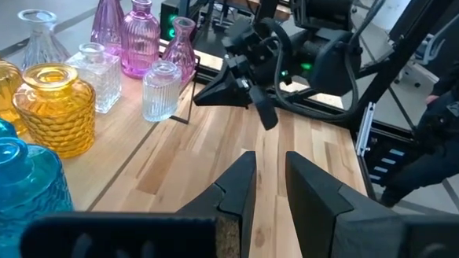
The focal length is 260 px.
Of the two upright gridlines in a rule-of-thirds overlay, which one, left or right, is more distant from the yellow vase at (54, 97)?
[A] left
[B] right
[B]
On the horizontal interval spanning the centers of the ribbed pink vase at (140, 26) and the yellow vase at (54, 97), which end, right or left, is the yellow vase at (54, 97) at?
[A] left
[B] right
[A]
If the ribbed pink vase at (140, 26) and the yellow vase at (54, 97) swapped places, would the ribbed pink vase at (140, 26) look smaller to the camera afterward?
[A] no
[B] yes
[A]
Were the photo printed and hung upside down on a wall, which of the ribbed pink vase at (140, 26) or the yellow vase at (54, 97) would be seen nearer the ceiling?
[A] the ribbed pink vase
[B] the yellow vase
[B]
